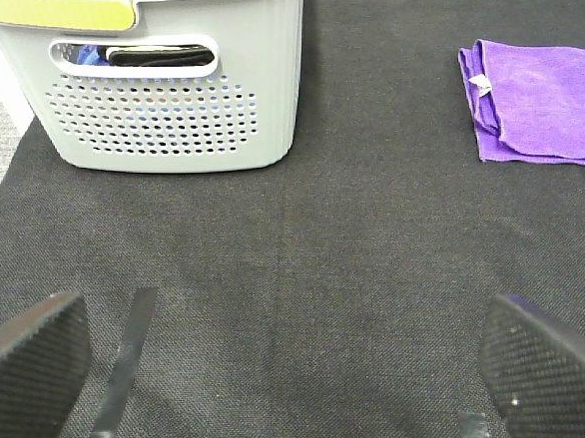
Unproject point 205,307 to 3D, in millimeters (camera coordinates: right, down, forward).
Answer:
(-68, 69, 387)

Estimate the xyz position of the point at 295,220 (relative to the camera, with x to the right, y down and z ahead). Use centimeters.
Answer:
(0.3, 0.2, 43.4)

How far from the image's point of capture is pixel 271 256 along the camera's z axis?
413 mm

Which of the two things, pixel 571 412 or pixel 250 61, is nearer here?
pixel 571 412

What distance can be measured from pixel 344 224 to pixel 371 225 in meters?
0.023

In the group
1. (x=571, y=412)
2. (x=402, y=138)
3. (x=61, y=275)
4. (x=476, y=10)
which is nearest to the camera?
(x=571, y=412)

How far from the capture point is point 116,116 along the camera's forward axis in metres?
0.409

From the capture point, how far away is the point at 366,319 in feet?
1.232

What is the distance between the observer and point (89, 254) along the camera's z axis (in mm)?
423

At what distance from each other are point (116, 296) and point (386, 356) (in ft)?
0.704

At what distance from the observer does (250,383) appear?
350mm

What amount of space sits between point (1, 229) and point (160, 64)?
0.205m

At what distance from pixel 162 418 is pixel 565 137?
0.430 meters

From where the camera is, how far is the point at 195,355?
363mm

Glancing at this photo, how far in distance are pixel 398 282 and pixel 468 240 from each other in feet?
0.241

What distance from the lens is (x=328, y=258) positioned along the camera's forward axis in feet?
1.342

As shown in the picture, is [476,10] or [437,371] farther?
[476,10]

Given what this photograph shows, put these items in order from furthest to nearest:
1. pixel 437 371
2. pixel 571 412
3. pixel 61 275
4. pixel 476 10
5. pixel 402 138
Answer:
pixel 476 10 → pixel 402 138 → pixel 61 275 → pixel 437 371 → pixel 571 412

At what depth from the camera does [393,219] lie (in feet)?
1.413

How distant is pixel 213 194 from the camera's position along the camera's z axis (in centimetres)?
45.8

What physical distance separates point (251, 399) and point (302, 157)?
0.232 metres

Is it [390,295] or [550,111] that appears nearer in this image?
[390,295]

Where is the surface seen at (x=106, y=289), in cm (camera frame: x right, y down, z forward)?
(-15.0, 5.7, 40.2)
